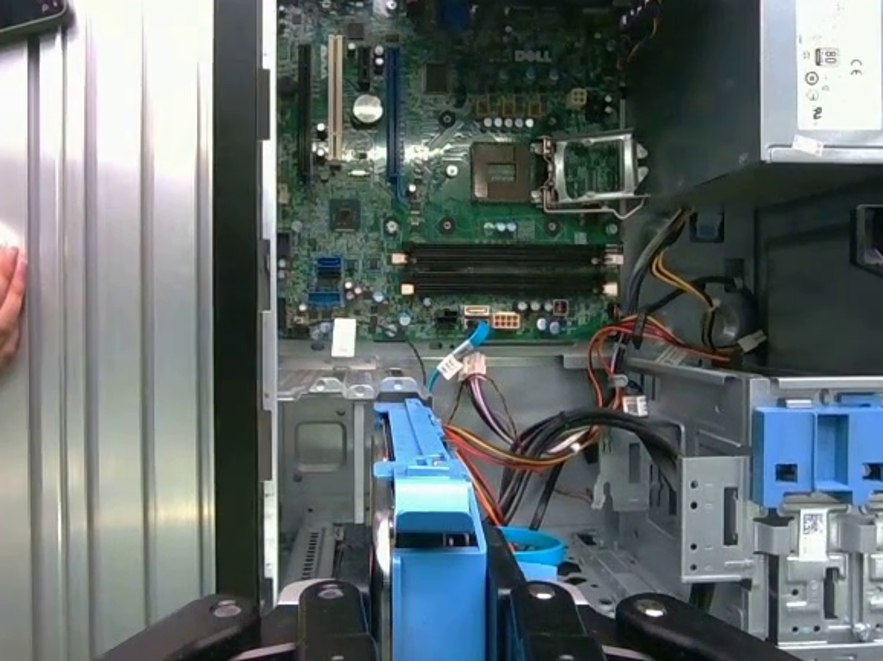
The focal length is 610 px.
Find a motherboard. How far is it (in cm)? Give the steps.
Position in the image: (457, 150)
Opposite edges: (453, 339), (458, 3)
Apparent span = sqrt((458 - 453)^2 + (339 - 3)^2) = 336 px
Real span ≈ 23.1 cm
Depth = focal length * real span / apparent span = 610 * 23.1 / 336 = 41.9 cm
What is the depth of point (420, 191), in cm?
42.3
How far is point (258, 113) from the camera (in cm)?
26.6
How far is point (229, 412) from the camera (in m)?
0.26
